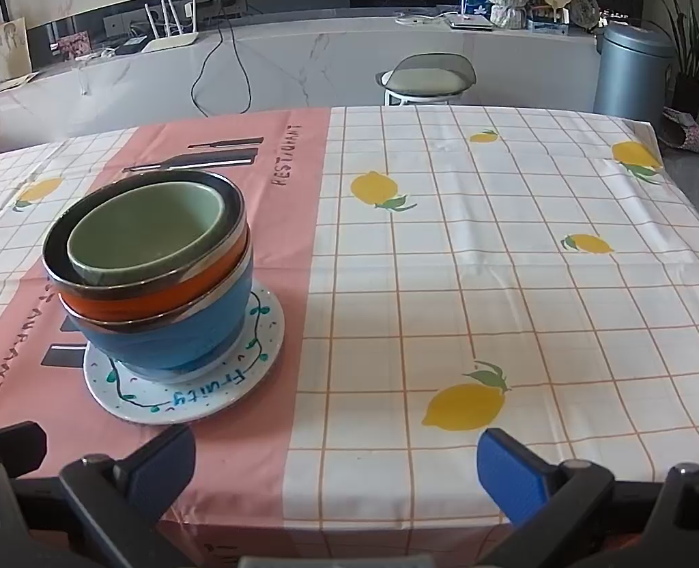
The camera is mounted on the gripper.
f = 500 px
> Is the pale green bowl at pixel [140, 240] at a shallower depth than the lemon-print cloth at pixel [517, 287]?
Yep.
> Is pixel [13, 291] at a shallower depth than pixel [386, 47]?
Yep.
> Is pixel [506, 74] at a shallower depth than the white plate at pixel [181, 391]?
Nope.
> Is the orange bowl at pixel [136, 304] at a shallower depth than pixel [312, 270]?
Yep.
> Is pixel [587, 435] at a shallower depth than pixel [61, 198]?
Yep.
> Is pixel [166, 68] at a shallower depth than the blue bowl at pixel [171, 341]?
Nope.
